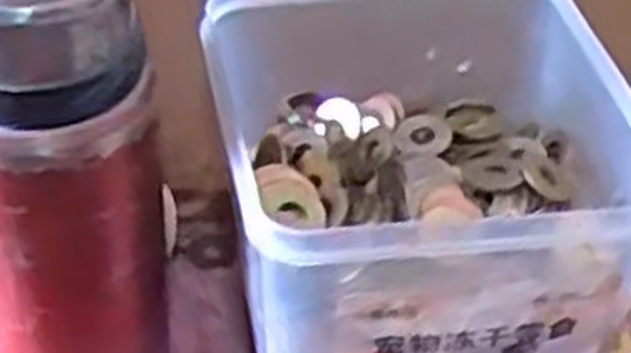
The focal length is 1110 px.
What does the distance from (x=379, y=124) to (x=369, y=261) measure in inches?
4.79

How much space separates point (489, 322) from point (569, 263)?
35 mm

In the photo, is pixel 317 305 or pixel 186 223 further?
pixel 186 223

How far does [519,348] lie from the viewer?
39.6 centimetres

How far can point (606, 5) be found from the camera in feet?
1.68

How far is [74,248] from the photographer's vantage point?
406 mm

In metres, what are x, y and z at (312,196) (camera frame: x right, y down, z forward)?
(-0.001, 0.008, 0.418)

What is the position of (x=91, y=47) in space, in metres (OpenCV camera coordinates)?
(-0.070, -0.040, 0.354)

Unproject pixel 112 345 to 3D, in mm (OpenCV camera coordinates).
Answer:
(-81, 68, 451)

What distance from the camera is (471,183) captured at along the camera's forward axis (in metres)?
0.43

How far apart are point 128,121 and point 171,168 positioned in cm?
14.3

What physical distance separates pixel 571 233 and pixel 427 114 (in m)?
0.12

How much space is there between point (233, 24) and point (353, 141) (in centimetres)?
6.9

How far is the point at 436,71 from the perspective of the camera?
0.49 meters

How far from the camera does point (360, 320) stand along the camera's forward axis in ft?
1.23

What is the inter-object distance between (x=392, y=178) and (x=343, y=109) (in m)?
0.06

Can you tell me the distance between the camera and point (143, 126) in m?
0.39

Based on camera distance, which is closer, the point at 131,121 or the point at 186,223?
the point at 131,121

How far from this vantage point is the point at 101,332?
44.4 cm

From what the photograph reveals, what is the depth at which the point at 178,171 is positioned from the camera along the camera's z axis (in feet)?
1.71
